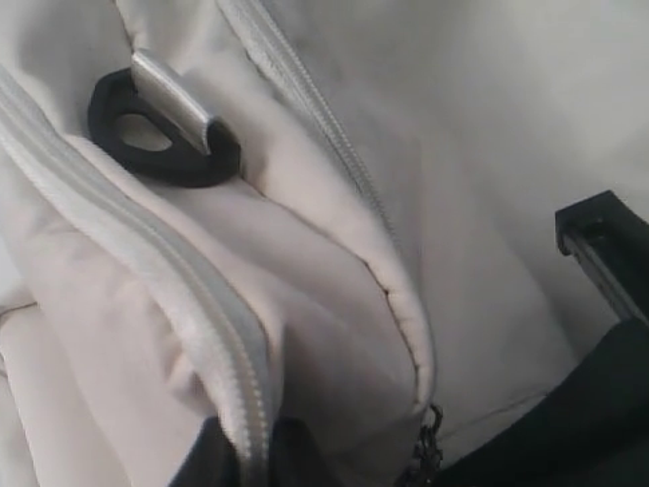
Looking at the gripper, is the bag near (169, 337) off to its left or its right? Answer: left
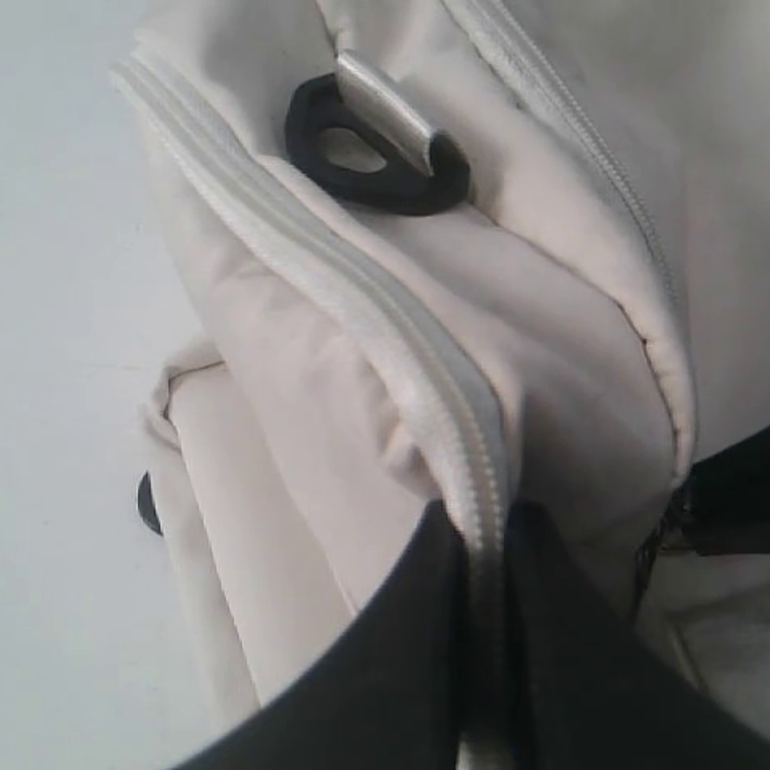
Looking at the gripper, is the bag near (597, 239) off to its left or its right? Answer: right
